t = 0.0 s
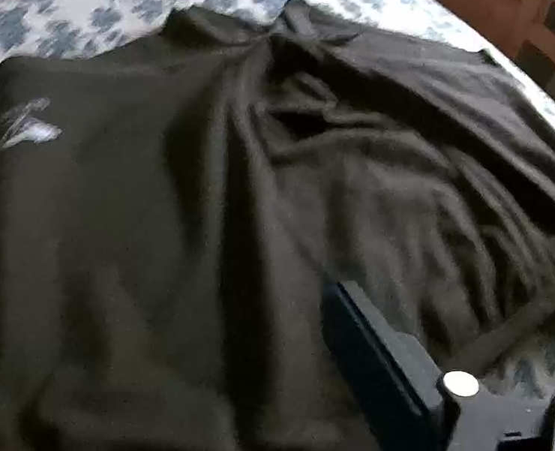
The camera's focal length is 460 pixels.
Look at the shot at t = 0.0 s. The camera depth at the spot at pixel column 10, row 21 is 25 centimeters.
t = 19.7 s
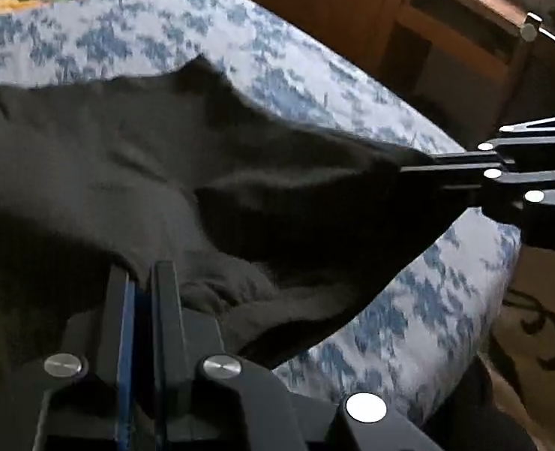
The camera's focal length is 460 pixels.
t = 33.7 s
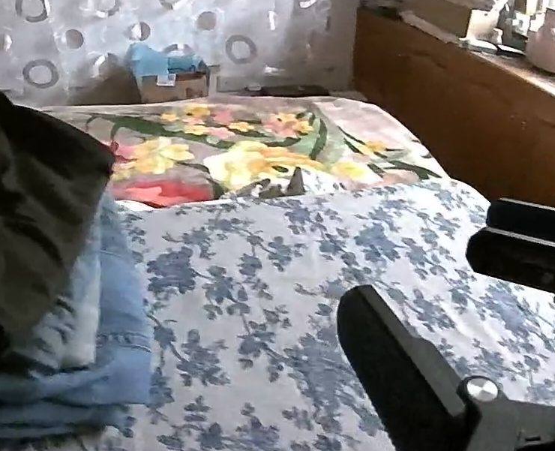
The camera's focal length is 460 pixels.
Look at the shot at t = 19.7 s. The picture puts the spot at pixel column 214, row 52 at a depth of 39 centimeters.
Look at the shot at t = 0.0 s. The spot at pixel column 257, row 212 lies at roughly 19 centimeters from the camera.
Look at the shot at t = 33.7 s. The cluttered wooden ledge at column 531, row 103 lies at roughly 137 centimeters from the camera.
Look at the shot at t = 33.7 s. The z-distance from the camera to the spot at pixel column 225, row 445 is 28 centimeters.
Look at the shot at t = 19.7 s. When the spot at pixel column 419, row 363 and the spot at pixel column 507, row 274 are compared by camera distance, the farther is the spot at pixel column 507, row 274.
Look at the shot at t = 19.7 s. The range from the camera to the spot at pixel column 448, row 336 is 26 centimeters.
